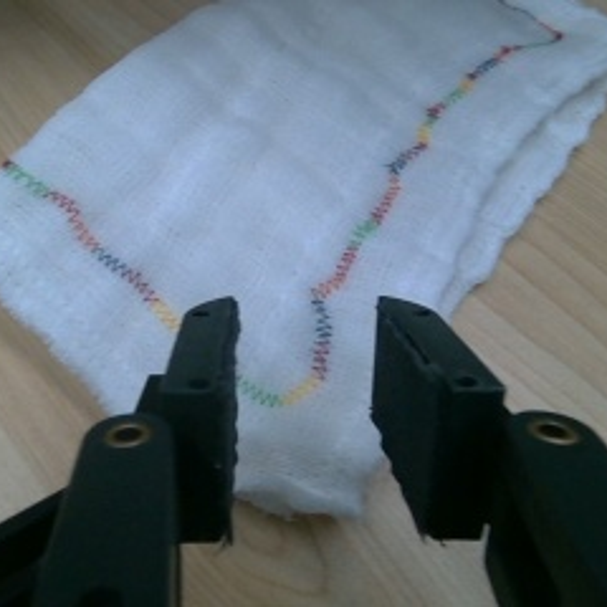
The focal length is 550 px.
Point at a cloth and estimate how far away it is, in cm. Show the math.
Position in the image: (302, 163)
Edge pixels: (116, 64), (475, 282)
Apparent span = sqrt((475 - 116)**2 + (282 - 64)**2) = 420 px
True span ~ 15.0 cm
Distance from the camera = focal length * true span / apparent span = 550 * 15.0 / 420 = 19.6 cm
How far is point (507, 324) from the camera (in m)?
0.173
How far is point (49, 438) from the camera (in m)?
0.142
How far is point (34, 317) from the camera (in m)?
0.158
